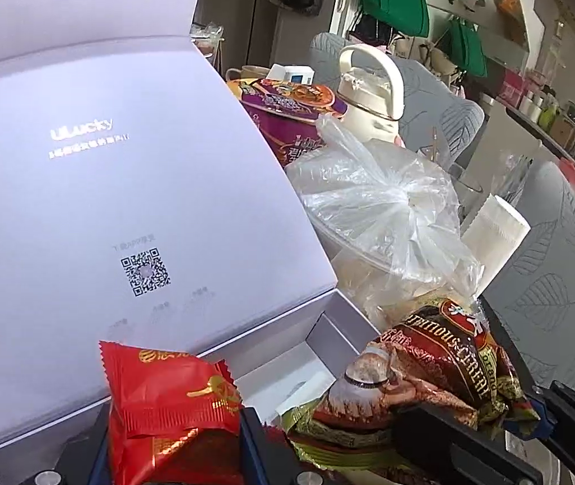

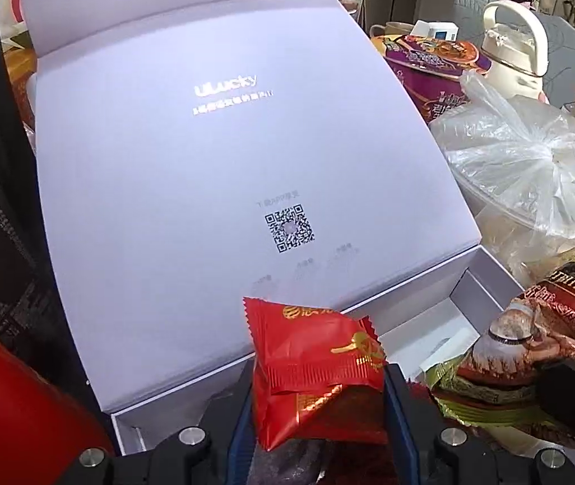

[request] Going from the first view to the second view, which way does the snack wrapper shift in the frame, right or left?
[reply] right
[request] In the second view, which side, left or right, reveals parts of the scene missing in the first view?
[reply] left
